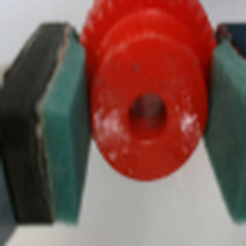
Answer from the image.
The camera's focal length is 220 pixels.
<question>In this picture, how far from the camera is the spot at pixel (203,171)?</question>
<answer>34.0 cm.</answer>
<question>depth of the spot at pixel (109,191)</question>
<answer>33.6 cm.</answer>
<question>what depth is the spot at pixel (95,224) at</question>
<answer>35.9 cm.</answer>
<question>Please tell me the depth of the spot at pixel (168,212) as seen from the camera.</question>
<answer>36.1 cm.</answer>
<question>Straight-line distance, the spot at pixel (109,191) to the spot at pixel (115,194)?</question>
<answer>1.1 cm.</answer>
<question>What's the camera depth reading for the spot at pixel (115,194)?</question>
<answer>33.9 cm.</answer>
